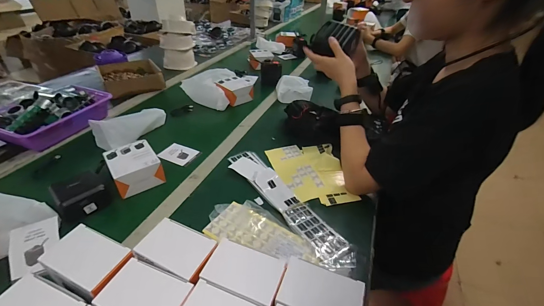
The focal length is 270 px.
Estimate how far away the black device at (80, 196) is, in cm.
56.5
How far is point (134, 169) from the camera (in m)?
0.602
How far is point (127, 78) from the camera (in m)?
1.007
